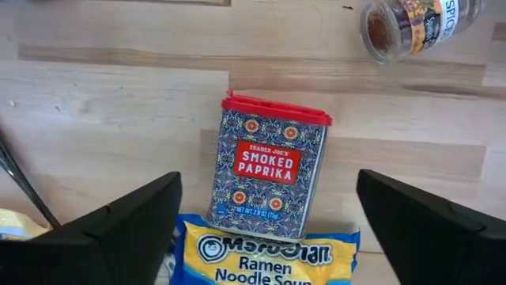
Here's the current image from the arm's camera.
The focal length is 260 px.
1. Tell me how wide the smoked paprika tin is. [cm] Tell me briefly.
The smoked paprika tin measures 5.8 cm across.
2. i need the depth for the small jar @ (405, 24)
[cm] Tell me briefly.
The camera sees the small jar @ (405, 24) at a depth of 14.4 cm.
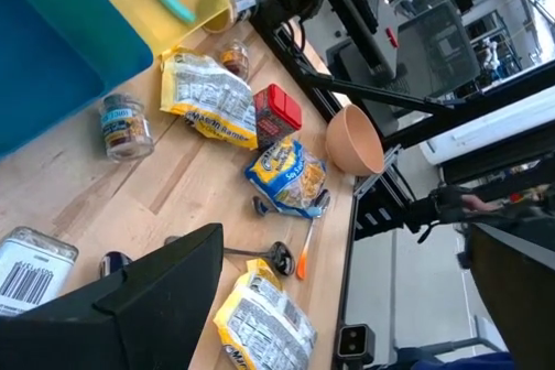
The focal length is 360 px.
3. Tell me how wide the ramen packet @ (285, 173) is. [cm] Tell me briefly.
The ramen packet @ (285, 173) measures 10.3 cm across.
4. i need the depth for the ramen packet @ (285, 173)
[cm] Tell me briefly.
The camera sees the ramen packet @ (285, 173) at a depth of 50.4 cm.
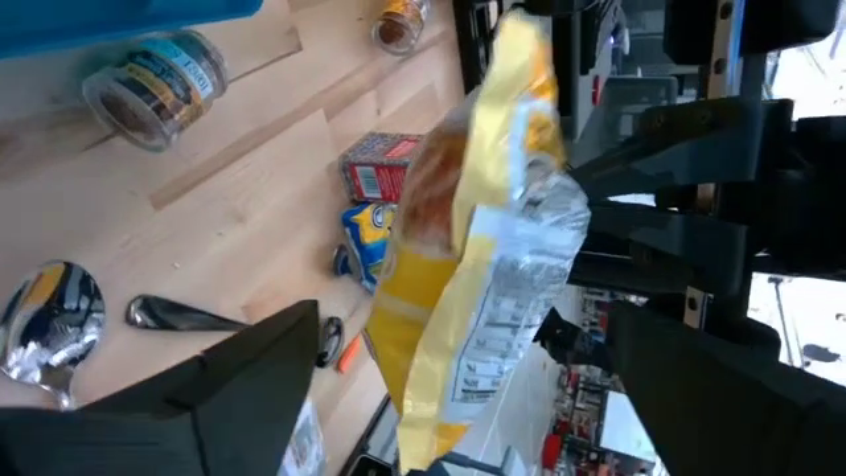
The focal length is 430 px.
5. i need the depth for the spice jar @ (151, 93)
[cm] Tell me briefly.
The camera sees the spice jar @ (151, 93) at a depth of 19.1 cm.
